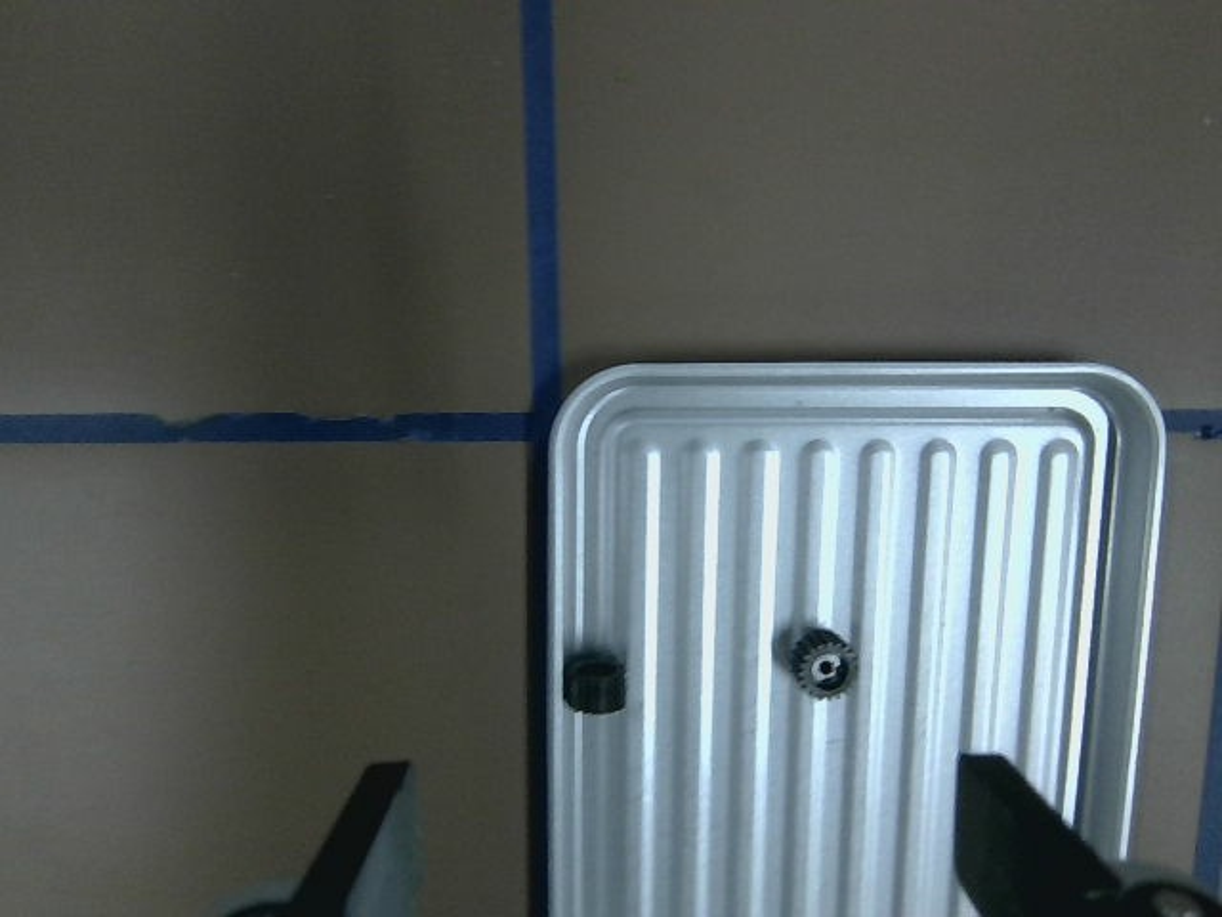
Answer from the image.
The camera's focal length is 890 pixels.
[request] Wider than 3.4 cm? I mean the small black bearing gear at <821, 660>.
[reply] No
